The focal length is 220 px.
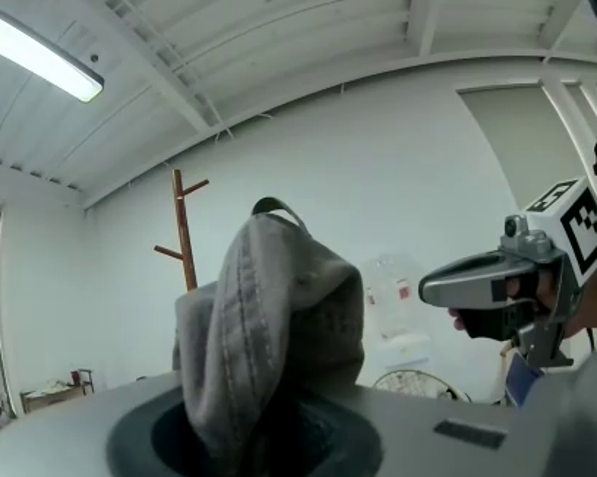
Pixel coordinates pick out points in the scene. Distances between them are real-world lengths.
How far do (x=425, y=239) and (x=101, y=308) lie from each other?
3073 millimetres

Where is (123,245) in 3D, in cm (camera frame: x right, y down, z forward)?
(-178.0, 4.0, 180.6)

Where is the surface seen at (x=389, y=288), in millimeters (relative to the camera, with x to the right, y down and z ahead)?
(531, 279, 1267)

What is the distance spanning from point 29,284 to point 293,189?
2.632 meters

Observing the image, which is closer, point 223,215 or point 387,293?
point 387,293

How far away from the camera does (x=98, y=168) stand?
1.703 meters

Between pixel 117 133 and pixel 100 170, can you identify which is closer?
pixel 117 133

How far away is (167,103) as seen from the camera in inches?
57.40

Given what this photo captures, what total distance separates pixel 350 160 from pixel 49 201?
307.3cm

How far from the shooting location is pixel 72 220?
1.699 meters

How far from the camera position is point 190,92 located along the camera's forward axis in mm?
1457

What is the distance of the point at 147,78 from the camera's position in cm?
102.7

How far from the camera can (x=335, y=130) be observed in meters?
1.774

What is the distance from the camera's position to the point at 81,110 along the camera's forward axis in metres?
1.061

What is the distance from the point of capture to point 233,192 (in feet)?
5.798

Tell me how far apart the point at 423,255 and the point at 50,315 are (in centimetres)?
327.8

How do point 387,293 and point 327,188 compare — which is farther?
point 327,188
